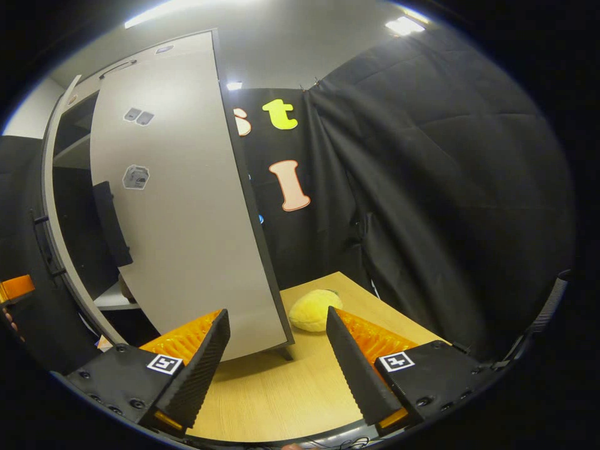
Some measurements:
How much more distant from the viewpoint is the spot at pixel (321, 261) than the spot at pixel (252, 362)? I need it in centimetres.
approx. 74.6 cm
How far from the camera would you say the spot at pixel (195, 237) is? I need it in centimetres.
approx. 27.9 cm
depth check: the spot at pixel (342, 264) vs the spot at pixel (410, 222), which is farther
the spot at pixel (342, 264)
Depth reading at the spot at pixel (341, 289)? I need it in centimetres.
approx. 79.7 cm
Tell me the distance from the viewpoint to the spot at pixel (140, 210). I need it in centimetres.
approx. 22.6 cm
